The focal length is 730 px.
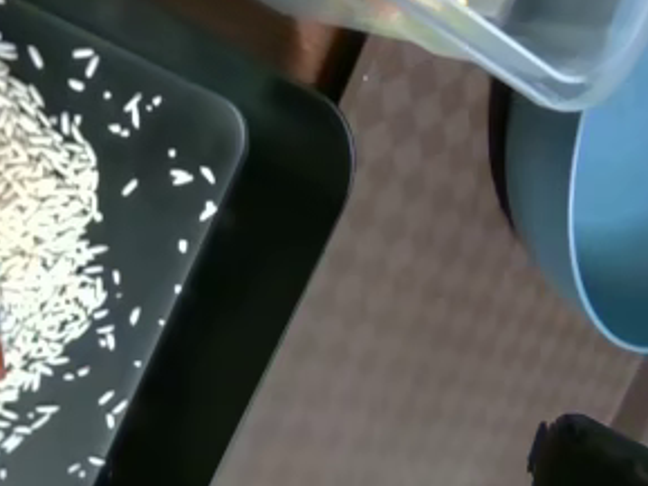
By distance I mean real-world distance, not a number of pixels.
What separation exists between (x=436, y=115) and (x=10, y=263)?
0.528ft

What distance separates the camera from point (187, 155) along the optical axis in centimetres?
21.7

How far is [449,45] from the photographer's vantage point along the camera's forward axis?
0.156m

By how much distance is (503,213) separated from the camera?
32.0cm

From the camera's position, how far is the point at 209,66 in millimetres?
201

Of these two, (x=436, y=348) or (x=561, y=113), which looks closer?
(x=561, y=113)

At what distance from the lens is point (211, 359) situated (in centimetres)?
22.9

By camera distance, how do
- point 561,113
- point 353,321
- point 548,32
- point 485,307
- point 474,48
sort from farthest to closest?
point 485,307
point 353,321
point 561,113
point 548,32
point 474,48

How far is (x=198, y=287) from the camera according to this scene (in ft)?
0.764

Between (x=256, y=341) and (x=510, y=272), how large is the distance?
153mm

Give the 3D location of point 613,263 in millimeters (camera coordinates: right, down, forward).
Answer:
(130, 8, 364)

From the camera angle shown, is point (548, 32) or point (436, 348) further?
point (436, 348)

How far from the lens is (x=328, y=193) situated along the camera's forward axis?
21.1cm

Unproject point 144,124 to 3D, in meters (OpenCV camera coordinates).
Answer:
(-0.052, -0.034, 0.204)

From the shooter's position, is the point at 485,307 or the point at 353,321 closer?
the point at 353,321

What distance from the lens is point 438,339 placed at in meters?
0.322

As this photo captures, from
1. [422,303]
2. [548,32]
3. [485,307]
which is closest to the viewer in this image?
[548,32]

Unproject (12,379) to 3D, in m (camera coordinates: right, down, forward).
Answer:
(-0.091, 0.041, 0.205)

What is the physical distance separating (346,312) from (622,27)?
14.7 cm

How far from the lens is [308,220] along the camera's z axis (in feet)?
0.708

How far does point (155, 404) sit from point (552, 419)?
24.0 centimetres

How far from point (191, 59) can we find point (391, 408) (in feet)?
0.597

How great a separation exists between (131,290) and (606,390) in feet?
0.980
